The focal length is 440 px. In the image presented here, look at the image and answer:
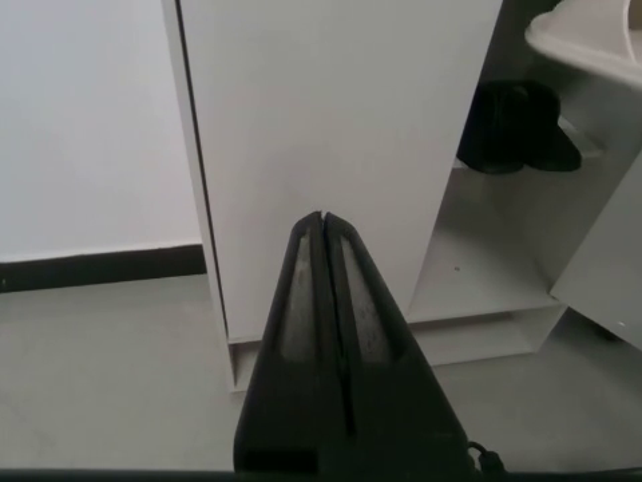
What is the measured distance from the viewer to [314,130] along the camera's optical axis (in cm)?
36.3

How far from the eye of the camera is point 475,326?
74.0 cm

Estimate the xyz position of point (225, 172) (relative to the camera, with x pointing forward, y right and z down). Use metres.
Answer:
(0.364, -0.081, -0.058)

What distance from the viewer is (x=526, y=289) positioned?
2.172ft

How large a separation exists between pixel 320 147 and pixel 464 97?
0.129 metres

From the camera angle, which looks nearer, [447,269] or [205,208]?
[205,208]

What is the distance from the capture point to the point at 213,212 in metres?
0.387

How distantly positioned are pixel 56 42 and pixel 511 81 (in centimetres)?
59.7

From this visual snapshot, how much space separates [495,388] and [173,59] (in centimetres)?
64.3

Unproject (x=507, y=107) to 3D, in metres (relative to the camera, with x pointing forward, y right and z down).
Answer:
(0.574, 0.235, -0.169)

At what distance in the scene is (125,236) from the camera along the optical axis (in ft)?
2.377

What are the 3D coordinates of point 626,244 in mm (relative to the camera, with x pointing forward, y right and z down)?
(544, 360, 4)

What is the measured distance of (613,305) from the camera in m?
0.590

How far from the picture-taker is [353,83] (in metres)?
0.346

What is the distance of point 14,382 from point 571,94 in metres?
0.901

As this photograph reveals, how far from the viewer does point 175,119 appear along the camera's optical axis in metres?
0.615

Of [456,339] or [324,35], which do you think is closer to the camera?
[324,35]

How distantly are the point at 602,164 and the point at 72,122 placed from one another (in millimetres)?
694

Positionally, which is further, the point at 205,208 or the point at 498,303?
the point at 498,303

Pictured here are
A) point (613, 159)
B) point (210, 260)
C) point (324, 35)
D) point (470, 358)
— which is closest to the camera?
point (324, 35)

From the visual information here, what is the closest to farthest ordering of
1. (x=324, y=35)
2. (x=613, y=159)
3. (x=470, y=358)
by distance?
1. (x=324, y=35)
2. (x=613, y=159)
3. (x=470, y=358)

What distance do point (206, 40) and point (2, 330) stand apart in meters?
0.669

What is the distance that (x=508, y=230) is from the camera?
746 mm
